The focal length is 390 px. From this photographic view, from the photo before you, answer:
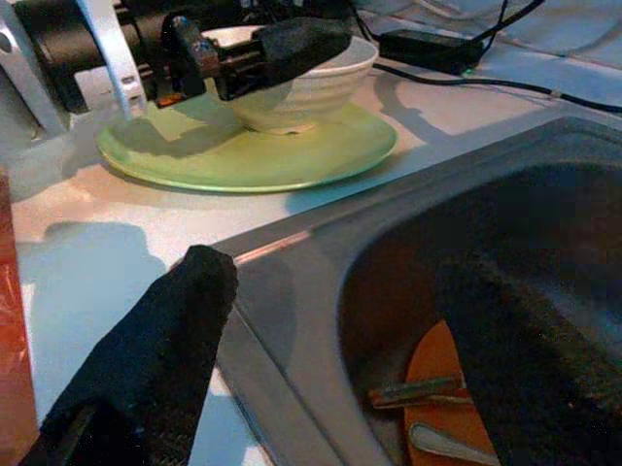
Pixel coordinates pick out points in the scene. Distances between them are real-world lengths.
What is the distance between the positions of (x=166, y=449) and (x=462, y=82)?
1.605 ft

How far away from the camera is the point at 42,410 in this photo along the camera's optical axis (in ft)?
0.503

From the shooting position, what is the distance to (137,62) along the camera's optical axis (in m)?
0.178

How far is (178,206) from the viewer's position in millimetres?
256

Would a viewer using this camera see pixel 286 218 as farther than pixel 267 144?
No

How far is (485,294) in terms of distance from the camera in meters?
0.081

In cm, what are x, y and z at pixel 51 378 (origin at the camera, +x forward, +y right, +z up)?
(16.5, -10.8, -6.3)

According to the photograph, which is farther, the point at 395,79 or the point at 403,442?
the point at 395,79

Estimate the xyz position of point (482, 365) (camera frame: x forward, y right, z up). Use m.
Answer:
(0.081, 0.037, -0.029)

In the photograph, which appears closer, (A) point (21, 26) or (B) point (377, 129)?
(A) point (21, 26)

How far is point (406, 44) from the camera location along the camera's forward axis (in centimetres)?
52.4

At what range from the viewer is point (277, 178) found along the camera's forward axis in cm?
27.2

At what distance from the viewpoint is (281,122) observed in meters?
0.312

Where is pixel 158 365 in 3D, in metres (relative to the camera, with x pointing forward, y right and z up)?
(0.061, -0.023, -0.022)

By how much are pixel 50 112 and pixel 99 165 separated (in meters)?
0.140

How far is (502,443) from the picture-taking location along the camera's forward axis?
74mm

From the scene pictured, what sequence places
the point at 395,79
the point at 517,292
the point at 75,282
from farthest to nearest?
the point at 395,79 > the point at 75,282 > the point at 517,292

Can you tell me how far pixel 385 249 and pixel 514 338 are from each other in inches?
7.02

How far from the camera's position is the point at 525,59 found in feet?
1.491

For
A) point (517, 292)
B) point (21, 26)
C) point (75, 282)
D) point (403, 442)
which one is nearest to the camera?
point (517, 292)

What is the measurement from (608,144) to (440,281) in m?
0.351

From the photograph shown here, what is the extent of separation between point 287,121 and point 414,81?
237 mm

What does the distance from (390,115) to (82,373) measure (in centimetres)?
37.1
